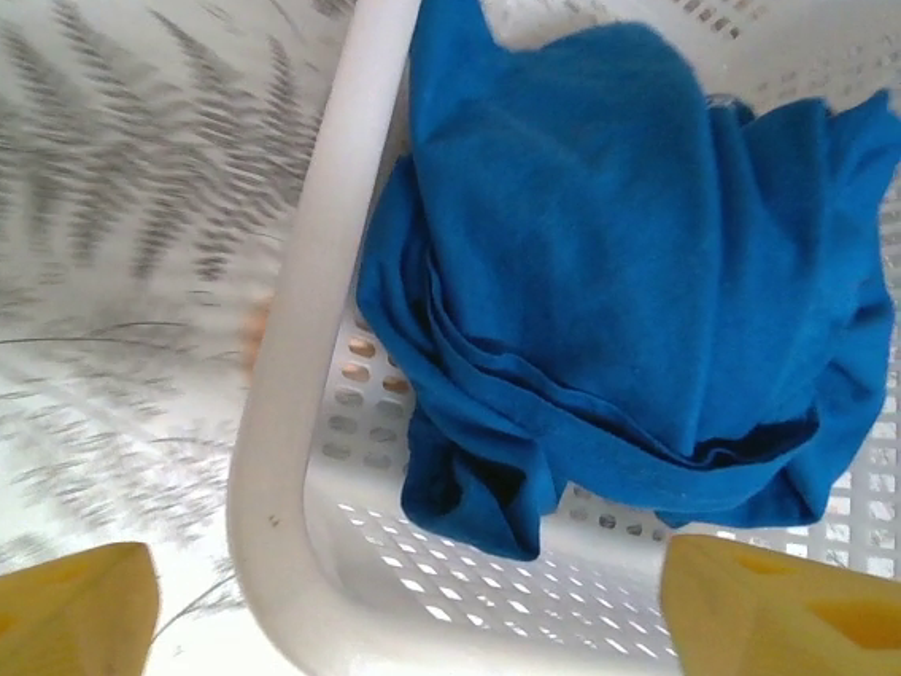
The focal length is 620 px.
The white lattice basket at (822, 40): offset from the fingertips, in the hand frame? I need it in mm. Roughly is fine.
right by 214 / up by 73 / forward by 280
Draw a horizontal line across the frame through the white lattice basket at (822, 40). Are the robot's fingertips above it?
no
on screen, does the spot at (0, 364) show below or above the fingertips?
above
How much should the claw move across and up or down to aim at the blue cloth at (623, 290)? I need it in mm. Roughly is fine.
right by 63 / up by 6
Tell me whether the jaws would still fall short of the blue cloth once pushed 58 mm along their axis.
yes
